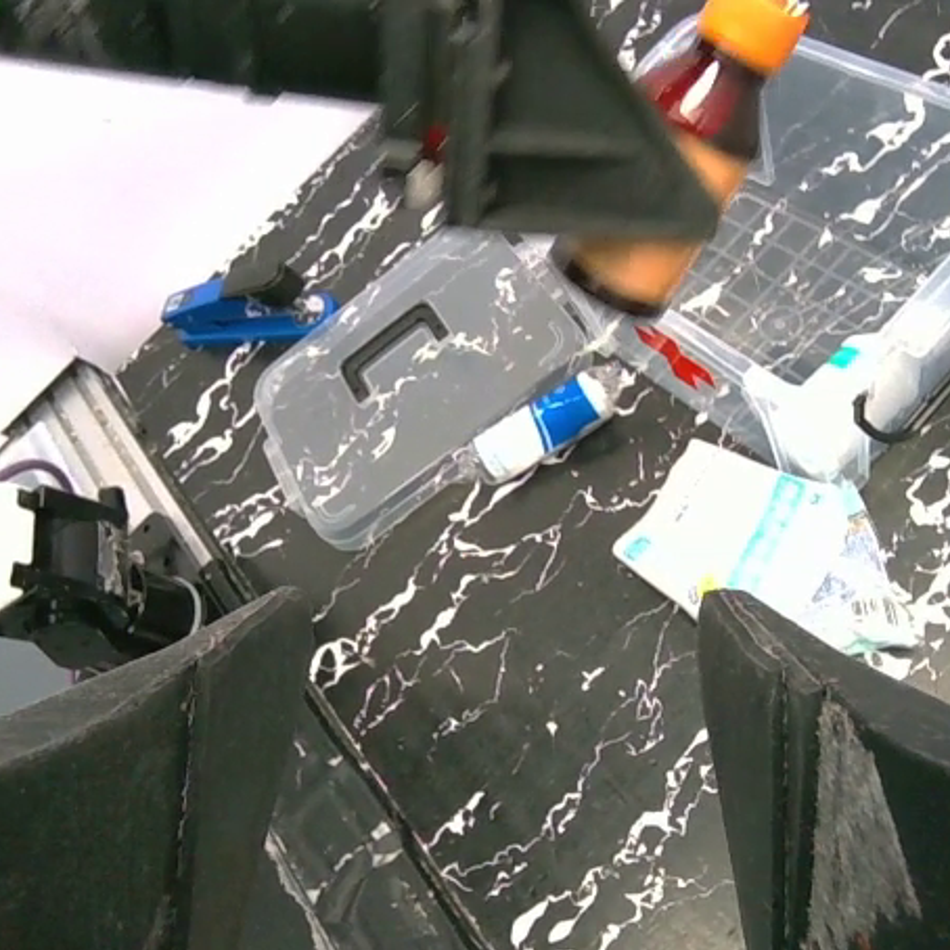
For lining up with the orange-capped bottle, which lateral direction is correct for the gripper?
right

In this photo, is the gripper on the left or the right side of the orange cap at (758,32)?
left

